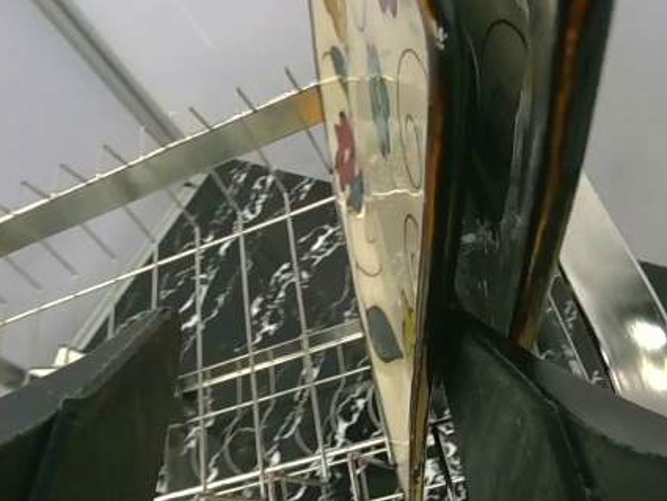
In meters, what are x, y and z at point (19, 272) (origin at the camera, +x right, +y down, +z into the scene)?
(-0.422, 0.030, 0.810)

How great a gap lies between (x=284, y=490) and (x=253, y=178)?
440 millimetres

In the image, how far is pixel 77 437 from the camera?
0.274ft

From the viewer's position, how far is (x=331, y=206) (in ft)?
2.61

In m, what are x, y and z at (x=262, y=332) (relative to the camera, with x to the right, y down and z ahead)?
(-0.084, 0.097, 0.729)

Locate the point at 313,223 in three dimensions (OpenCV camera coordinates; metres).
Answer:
(-0.027, -0.034, 0.791)

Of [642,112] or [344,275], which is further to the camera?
[344,275]

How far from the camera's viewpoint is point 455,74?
85 mm

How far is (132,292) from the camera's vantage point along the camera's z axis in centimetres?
84.7

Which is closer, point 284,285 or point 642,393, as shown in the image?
point 642,393

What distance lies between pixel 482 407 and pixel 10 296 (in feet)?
2.74

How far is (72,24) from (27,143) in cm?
16.2

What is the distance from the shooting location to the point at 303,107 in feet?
1.16

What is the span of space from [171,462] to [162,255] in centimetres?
30.3

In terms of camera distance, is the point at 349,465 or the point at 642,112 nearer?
the point at 642,112

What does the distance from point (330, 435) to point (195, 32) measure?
45.0cm

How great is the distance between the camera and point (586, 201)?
187mm

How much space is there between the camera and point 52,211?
1.273 feet

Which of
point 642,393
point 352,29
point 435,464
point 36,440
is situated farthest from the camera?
point 435,464

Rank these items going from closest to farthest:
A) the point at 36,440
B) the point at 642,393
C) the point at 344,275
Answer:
1. the point at 36,440
2. the point at 642,393
3. the point at 344,275

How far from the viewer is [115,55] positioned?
80.8cm

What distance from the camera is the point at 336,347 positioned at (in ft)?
2.23

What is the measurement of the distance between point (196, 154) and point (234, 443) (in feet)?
1.30
